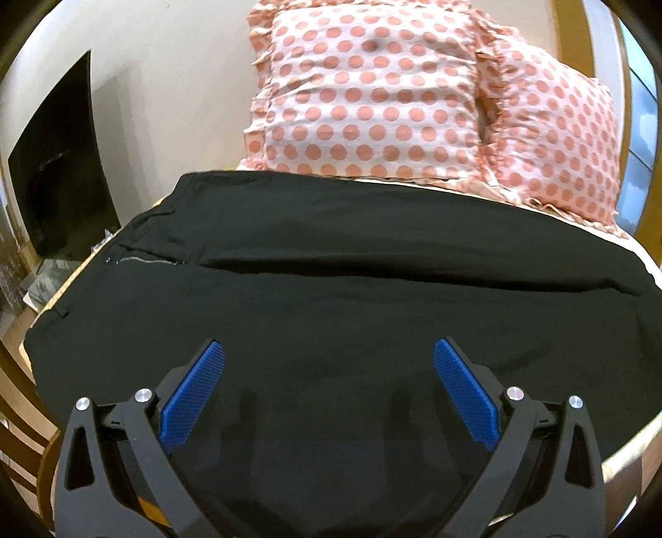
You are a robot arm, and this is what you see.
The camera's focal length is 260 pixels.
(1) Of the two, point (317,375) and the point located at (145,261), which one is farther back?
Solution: the point located at (145,261)
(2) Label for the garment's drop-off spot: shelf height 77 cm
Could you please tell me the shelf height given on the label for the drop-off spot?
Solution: The label gives a shelf height of 77 cm.
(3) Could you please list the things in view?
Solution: In view are a dark piece of fabric, ruffled polka-dot pillows, a television, part of a wooden chair, a window, a wall and two gripper fingers.
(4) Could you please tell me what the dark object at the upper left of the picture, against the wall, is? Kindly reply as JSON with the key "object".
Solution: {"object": "flat-screen television"}
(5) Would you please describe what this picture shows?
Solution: A gripper with two blue-padded fingers is held over a dark piece of fabric spread out on a raised surface, with polka-dot pillows behind it and a dark screen to the left.
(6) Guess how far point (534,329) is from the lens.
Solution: 5.8 in
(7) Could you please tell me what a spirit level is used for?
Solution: A spirit level is used to check whether a surface is perfectly horizontal or vertical.
